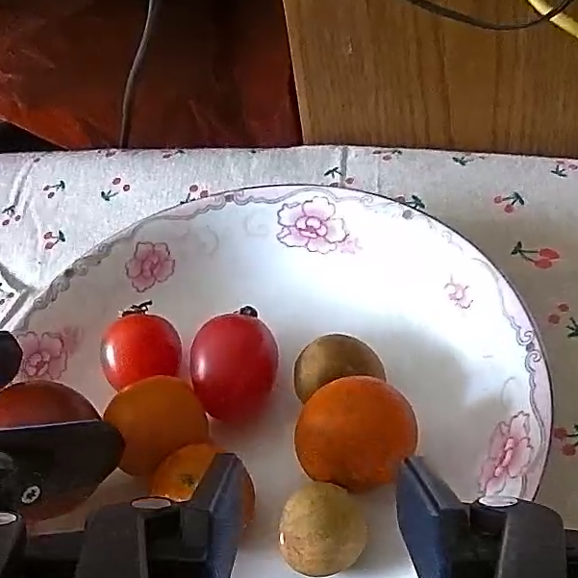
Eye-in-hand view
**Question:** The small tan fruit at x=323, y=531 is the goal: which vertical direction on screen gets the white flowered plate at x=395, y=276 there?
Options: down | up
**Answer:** down

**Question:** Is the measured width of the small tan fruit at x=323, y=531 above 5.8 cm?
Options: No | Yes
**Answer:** No

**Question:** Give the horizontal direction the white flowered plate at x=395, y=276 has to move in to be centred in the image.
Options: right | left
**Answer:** left

